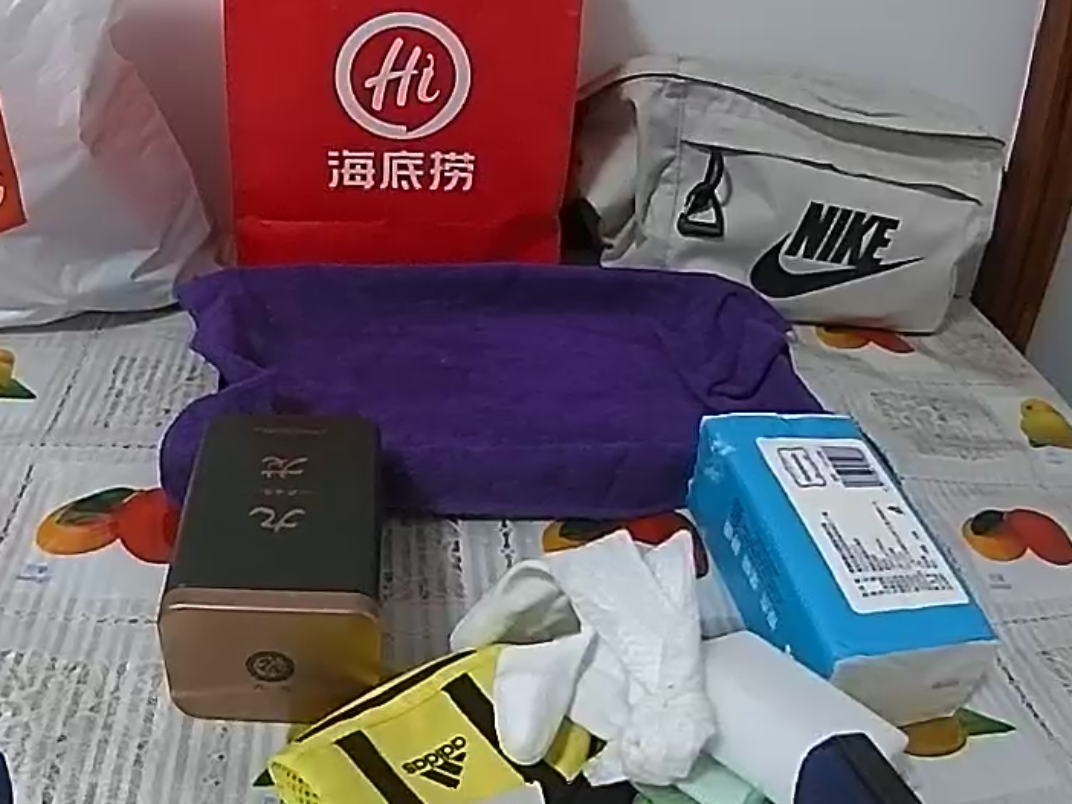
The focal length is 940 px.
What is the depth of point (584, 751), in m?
0.317
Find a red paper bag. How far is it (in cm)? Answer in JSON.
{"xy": [403, 84], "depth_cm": 56.1}
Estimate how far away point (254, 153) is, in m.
0.590
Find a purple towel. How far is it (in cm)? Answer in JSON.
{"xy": [483, 372], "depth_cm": 56.2}
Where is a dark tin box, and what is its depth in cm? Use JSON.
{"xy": [274, 558], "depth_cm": 33.9}
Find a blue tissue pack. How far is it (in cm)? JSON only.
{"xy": [833, 547], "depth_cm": 36.5}
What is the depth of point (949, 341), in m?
0.671
